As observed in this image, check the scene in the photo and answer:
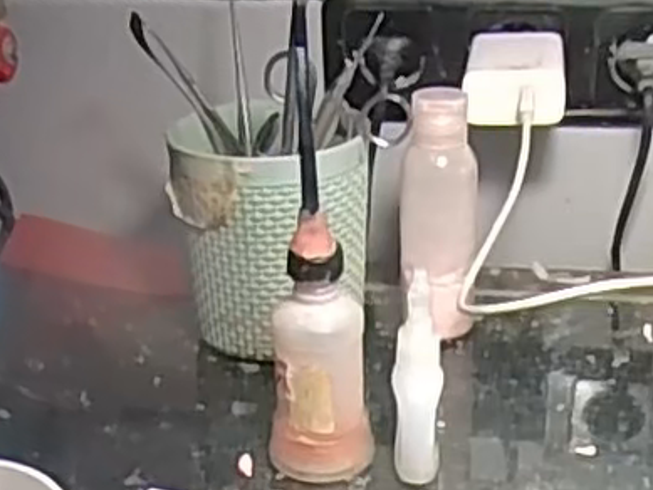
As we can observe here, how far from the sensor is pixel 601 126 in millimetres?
619

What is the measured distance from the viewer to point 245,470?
446mm

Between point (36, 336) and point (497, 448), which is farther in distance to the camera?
point (36, 336)

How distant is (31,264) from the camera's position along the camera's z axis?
610 mm

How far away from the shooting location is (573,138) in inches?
24.55

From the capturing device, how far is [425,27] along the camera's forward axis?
0.615 metres

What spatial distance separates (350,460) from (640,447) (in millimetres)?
126

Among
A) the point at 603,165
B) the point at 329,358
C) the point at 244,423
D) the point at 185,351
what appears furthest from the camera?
the point at 603,165

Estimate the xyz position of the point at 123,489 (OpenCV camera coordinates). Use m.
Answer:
(-0.082, 0.099, 0.436)

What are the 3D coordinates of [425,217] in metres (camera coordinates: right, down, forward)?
(0.048, -0.013, 0.520)

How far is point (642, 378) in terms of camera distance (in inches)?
19.93

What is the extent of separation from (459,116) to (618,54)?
145 mm

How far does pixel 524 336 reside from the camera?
54.7 centimetres

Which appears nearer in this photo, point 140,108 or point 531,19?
point 531,19

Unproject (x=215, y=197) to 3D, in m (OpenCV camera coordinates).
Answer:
(-0.050, -0.021, 0.487)

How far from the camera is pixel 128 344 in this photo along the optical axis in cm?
55.2

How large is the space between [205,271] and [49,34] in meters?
0.214

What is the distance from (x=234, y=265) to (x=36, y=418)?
11.2 centimetres

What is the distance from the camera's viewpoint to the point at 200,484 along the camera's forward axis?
0.439 metres

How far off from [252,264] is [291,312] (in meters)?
0.083

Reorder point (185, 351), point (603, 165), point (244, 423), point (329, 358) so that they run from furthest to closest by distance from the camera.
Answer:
point (603, 165) → point (185, 351) → point (244, 423) → point (329, 358)

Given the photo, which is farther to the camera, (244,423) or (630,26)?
(630,26)

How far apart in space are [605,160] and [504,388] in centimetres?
18.4
